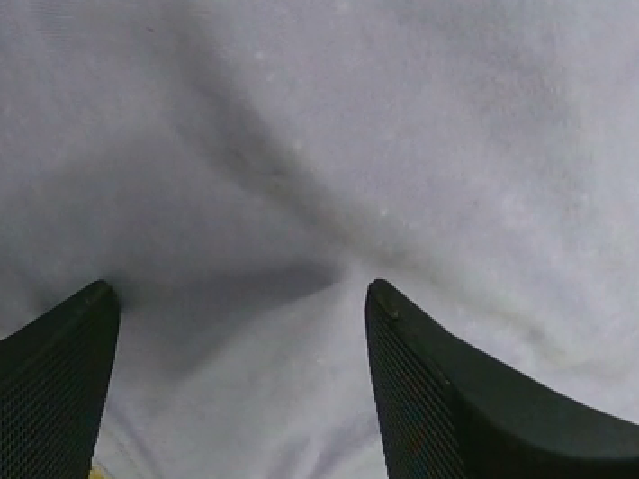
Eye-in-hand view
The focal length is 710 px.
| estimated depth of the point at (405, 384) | 10.8 centimetres |
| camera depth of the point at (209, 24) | 12.8 centimetres |
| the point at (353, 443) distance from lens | 19.5 centimetres |
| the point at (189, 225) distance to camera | 14.7 centimetres |
